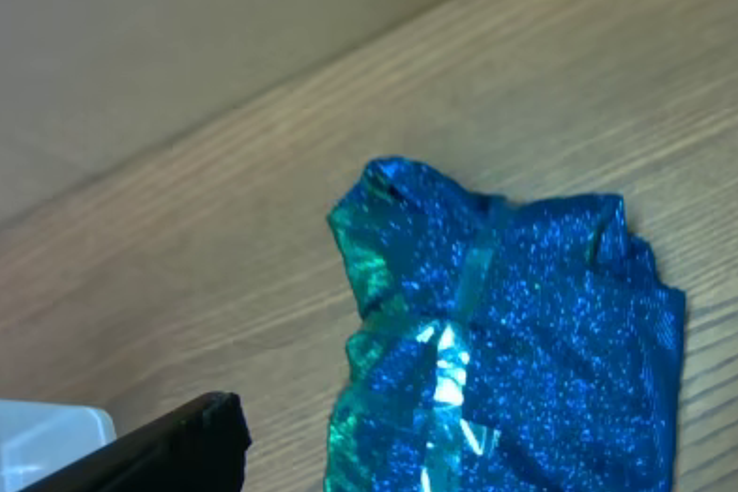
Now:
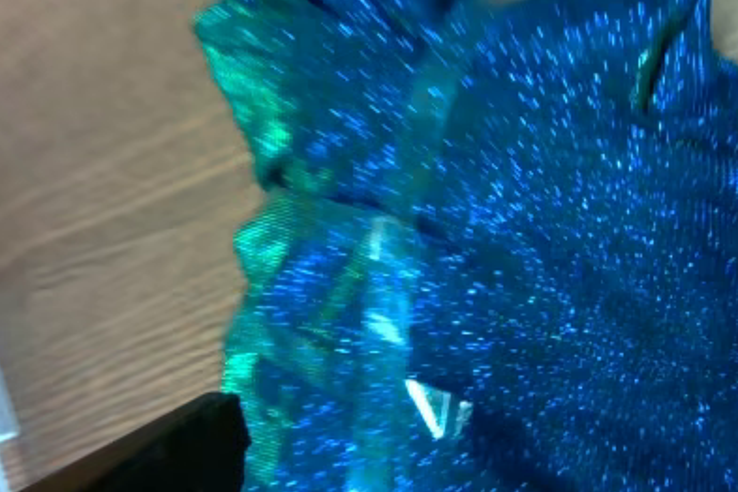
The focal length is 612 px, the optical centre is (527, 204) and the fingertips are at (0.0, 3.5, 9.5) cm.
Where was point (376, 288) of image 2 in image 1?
[446, 364]
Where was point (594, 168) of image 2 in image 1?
[567, 292]
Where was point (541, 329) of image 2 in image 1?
[540, 384]
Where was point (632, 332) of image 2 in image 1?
[591, 385]
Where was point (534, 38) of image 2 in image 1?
[534, 226]
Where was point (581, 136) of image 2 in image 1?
[560, 275]
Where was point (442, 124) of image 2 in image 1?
[485, 270]
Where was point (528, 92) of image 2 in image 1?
[532, 254]
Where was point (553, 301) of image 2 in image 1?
[546, 367]
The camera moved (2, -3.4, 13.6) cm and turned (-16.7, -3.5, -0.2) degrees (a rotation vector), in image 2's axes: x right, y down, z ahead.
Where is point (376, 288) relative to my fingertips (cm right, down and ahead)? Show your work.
Match in image 1: (446, 364)
Lens distortion: small
Corrected for the turn = (446, 364) rotated by (16.7, 3.5, 0.2) degrees = (486, 181)
Parallax in x = 486 − 376 = 110 px
Pixels from centre = 486 − 527 = -41 px
Depth = (focal length × move right − pixels from centre × move ahead) ÷ parallax = (612 × 2 − (-41) × 13.6) ÷ 110 = (1224 − (-557.6)) ÷ 110 = 1781.6 ÷ 110 = 16.2 cm
Right of the camera = (x − centre x) × depth ÷ focal length = (376 − 527) × 16.2 ÷ 612 = -4.0 cm
Down from the camera = (y − centre y) × depth ÷ focal length = (288 − 204) × 16.2 ÷ 612 = 2.2 cm
Offset = (right, down, depth) − fingertips = (-4.0, 2.2, 16.2) − (0.0, 3.5, 9.5) = (-4.0, -1.3, 6.7) cm
If I closed now, would that point be between the fingertips? no
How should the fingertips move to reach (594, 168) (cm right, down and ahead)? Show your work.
Match in image 1: (567, 292)
Lens distortion: small
Corrected for the turn = (567, 292) rotated by (16.7, 3.5, 0.2) degrees = (605, 112)
Parallax in y = 112 − 168 = -56 px
Pixels from centre = 112 − 204 = -92 px
Depth = (focal length × move down − pixels from centre × move ahead) ÷ parallax = (612 × (-3.4) − (-92) × 13.6) ÷ (-56) = (-2080.8 − (-1251.2)) ÷ (-56) = -829.6 ÷ (-56) = 14.8 cm
Right of the camera = (x − centre x) × depth ÷ focal length = (594 − 527) × 14.8 ÷ 612 = 1.6 cm
Down from the camera = (y − centre y) × depth ÷ focal length = (168 − 204) × 14.8 ÷ 612 = -0.9 cm
Offset = (right, down, depth) − fingertips = (1.6, -0.9, 14.8) − (0.0, 3.5, 9.5) = (1.6, -4.4, 5.3) cm
If I closed now, would that point be between the fingertips? no
